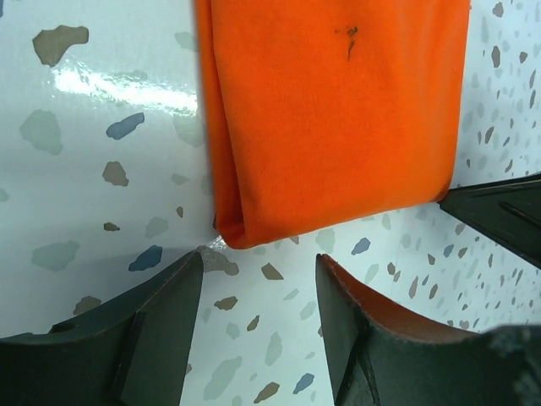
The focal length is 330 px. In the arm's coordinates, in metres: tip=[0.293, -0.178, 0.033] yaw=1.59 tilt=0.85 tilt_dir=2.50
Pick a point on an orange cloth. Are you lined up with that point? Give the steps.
Orange cloth: at (333, 95)
Spot straight below the gripper: (242, 251)
Offset right in the picture ≈ 0.040 m
Offset up in the picture ≈ 0.074 m
Picture right, in the arm's axes = (cos(yaw), sin(yaw)) = (cos(1.59), sin(1.59)) = (-0.019, 1.000)
Picture up, in the arm's axes = (-sin(yaw), cos(yaw)) = (-1.000, -0.019)
Move = offset right × picture right + offset up × picture up = 0.040 × (-0.019, 1.000) + 0.074 × (-1.000, -0.019) = (-0.075, 0.039) m
Target = tip + move = (0.293, -0.178) + (-0.075, 0.039) = (0.218, -0.139) m
Length of the move = √((-0.075)² + 0.039²) = 0.085 m
Lined up (within 0.02 m)? 0.085 ≥ 0.02, so no
